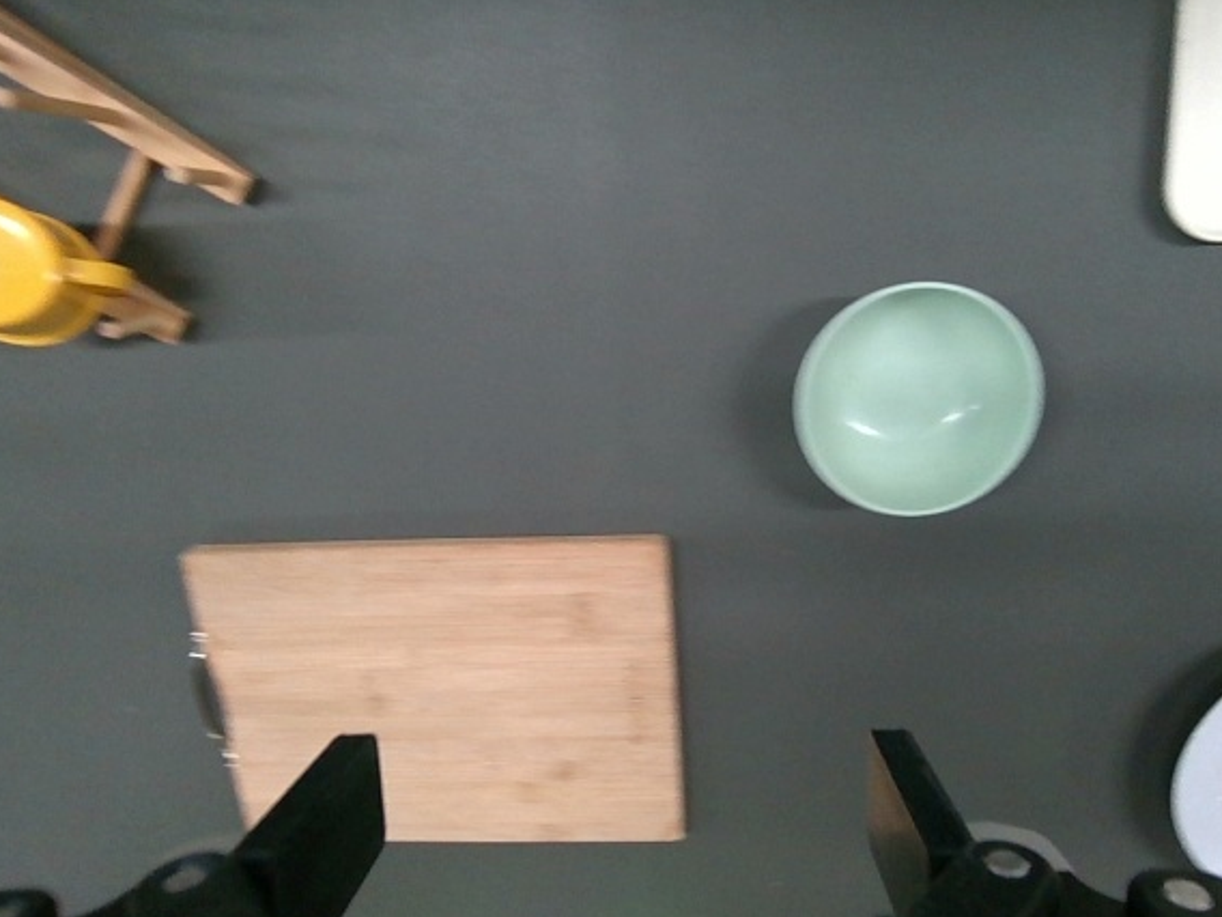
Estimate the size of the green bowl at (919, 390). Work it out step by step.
Actual span ≈ 13.7 cm
Opposite edges: (794, 399), (1042, 399)
Apparent span = 1042 - 794 = 248 px
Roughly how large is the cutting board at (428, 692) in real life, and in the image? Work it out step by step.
Actual span ≈ 33.3 cm
Opposite edges: (218, 696), (676, 688)
Apparent span = sqrt((676 - 218)^2 + (696 - 688)^2) = 458 px
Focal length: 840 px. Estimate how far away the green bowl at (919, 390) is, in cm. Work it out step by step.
Distance from the camera = focal length * actual span / apparent span = 840 * 13.7 / 248 = 46.4 cm
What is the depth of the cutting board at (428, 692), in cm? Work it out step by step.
Distance from the camera = focal length * actual span / apparent span = 840 * 33.3 / 458 = 61.1 cm
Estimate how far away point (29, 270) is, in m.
0.42
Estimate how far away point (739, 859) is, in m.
0.63
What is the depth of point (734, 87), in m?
0.48
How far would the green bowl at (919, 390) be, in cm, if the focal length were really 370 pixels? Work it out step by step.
Distance from the camera = focal length * actual span / apparent span = 370 * 13.7 / 248 = 20.4 cm
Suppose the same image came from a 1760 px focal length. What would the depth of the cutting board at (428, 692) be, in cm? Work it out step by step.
Distance from the camera = focal length * actual span / apparent span = 1760 * 33.3 / 458 = 128.0 cm
